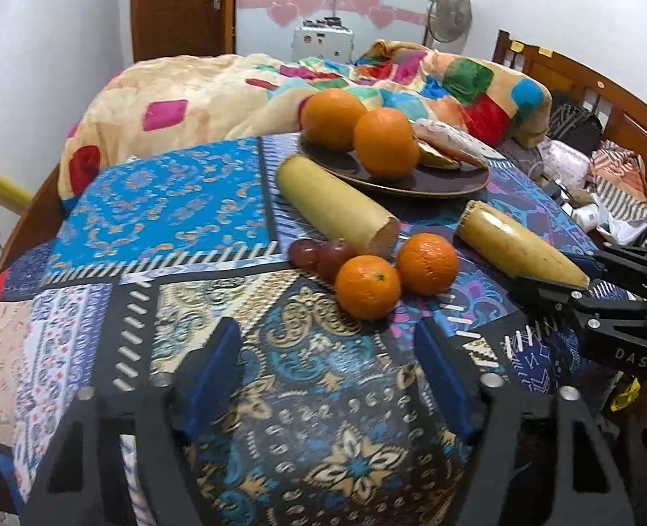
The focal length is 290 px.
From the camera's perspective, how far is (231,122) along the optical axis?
459 mm

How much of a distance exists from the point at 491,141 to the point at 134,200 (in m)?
0.714

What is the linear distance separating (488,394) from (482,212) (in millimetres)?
147

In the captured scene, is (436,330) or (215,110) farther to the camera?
(215,110)

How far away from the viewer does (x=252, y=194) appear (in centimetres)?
23.1

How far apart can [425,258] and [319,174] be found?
0.312ft

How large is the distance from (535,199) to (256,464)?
0.344 meters

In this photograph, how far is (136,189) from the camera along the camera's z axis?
0.766ft

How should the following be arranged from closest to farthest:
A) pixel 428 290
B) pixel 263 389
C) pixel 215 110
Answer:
pixel 263 389 → pixel 428 290 → pixel 215 110

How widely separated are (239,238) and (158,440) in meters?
0.155

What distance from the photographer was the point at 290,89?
46.2 centimetres

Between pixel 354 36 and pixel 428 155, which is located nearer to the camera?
pixel 428 155

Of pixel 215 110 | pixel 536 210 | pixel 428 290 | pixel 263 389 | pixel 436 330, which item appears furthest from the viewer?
pixel 215 110

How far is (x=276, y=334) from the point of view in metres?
0.143

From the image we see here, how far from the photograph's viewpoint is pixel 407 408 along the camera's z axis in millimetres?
115

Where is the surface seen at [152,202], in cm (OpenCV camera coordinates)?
(-15.1, -5.1, 22.0)

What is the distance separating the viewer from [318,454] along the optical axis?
9.9 cm

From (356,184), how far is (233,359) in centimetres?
15.3

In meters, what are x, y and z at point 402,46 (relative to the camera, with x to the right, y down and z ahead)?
(0.308, -0.844, 0.878)

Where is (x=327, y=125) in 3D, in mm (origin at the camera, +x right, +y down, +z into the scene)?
(3, -121, 236)

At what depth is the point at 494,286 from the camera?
0.552 ft

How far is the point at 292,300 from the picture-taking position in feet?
0.520

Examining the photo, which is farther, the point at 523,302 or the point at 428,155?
the point at 428,155
